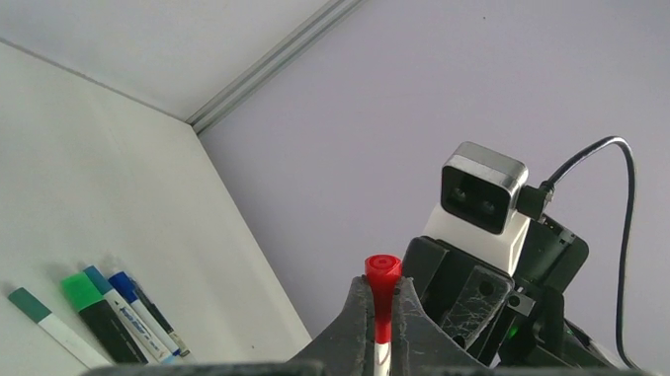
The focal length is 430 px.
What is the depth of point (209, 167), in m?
0.780
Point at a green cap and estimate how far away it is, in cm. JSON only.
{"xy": [81, 291], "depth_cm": 38.0}
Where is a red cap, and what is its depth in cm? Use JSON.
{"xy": [383, 265], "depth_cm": 13.6}
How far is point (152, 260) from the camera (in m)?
0.503
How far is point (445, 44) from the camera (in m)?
0.766
